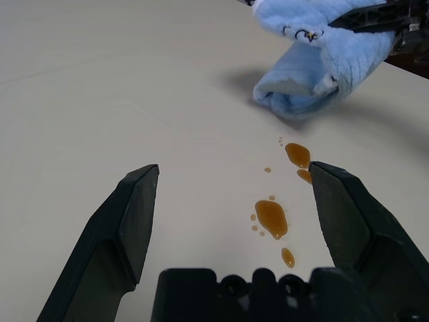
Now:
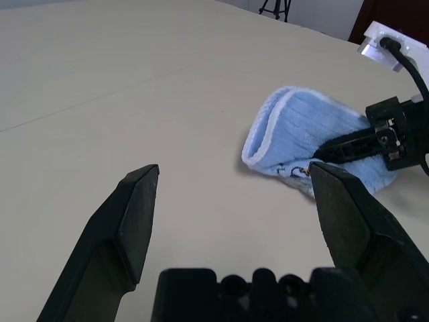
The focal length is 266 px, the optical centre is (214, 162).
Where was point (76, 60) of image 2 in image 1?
[46, 27]
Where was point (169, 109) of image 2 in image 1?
[149, 90]
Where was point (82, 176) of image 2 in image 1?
[49, 155]
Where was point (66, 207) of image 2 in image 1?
[29, 188]
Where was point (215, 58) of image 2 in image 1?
[200, 42]
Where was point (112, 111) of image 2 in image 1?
[86, 86]
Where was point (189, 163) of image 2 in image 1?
[169, 148]
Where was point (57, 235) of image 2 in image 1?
[17, 218]
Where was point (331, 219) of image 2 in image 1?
on the gripper
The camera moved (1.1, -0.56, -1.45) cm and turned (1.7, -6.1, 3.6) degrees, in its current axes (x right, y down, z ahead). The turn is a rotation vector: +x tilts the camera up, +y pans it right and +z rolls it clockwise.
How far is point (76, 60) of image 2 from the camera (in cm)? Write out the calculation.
In image 1: (46, 27)
Lens distortion: small
Corrected for the turn = (46, 27) rotated by (-1.7, 6.1, -3.6) degrees = (78, 53)
Disparity in y = 53 - 60 = -7 px, too small to triangulate
Estimated depth ≈ 48.7 cm
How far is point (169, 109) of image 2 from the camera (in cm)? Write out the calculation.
In image 1: (149, 90)
Lens distortion: small
Corrected for the turn = (149, 90) rotated by (-1.7, 6.1, -3.6) degrees = (175, 103)
Disparity in x = 175 - 169 = 6 px, too small to triangulate
Estimated depth ≈ 39.1 cm
